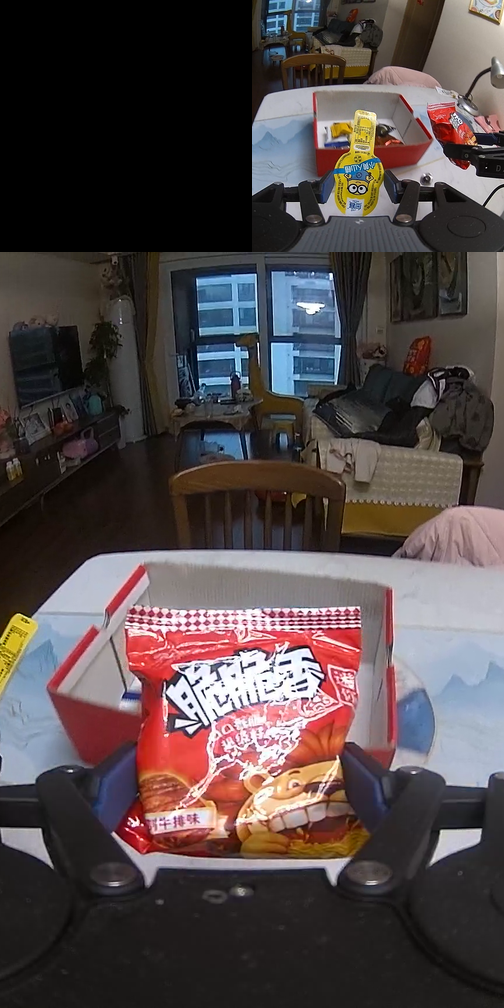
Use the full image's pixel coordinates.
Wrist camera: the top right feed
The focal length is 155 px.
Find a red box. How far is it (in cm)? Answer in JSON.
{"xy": [395, 155], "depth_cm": 34.1}
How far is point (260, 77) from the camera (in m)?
2.087
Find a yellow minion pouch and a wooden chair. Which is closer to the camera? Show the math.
Yellow minion pouch: at (359, 176), depth ~ 15.0 cm
Wooden chair: at (313, 59), depth ~ 89.6 cm
Depths: 15.0 < 89.6
Answer: yellow minion pouch
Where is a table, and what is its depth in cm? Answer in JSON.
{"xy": [278, 131], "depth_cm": 42.1}
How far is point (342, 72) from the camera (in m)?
0.998
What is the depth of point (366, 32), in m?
1.786
